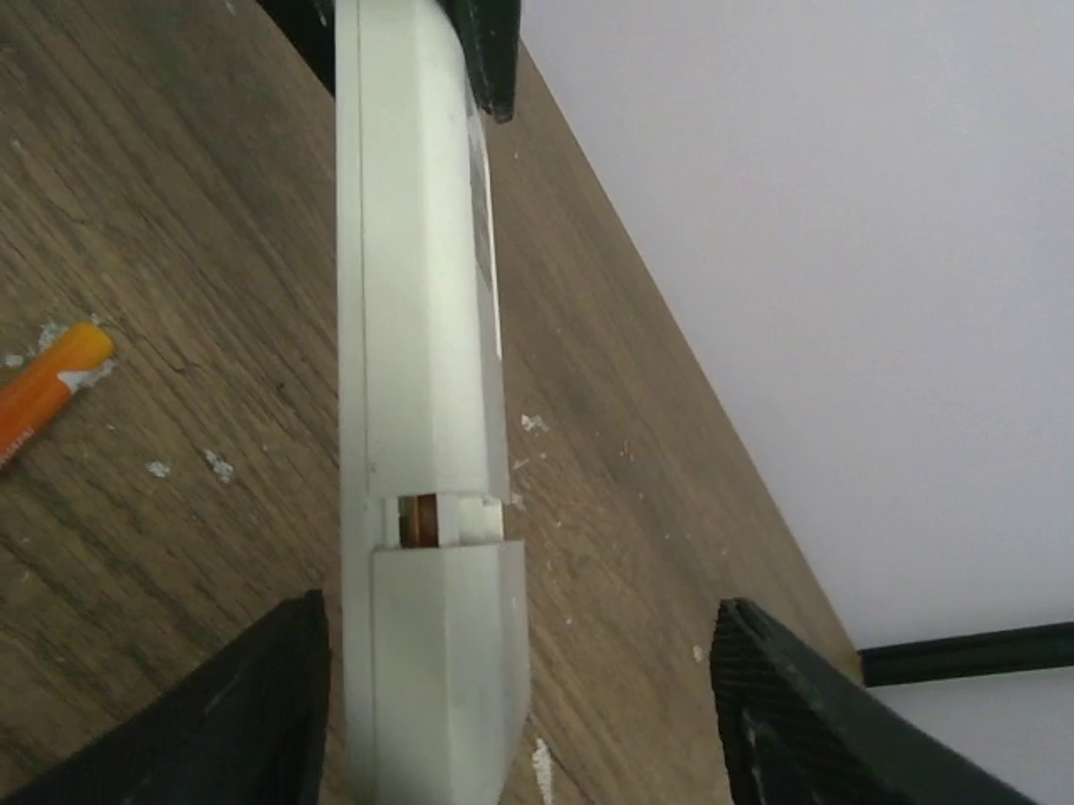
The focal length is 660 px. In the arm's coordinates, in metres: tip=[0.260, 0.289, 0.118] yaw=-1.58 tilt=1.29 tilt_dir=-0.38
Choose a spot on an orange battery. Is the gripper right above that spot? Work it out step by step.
Orange battery: pixel (61, 369)
Where the gripper would land: (180, 730)
Offset right in the image ~ -0.058 m
Offset up in the image ~ 0.062 m
Image right, in the arm's axes = (cos(yaw), sin(yaw)) = (cos(-1.58), sin(-1.58)) = (-0.009, -1.000)
Image up, in the arm's axes = (-sin(yaw), cos(yaw)) = (1.000, -0.009)
Move = offset right * image right + offset up * image up = -0.058 * (-0.009, -1.000) + 0.062 * (1.000, -0.009) = (0.063, 0.057) m
Goal = tip + move = (0.260, 0.289) + (0.063, 0.057) = (0.323, 0.346) m
Distance to move = sqrt(0.063**2 + 0.057**2) = 0.085 m
Lined up (within 0.02 m)? 0.085 >= 0.02, so no
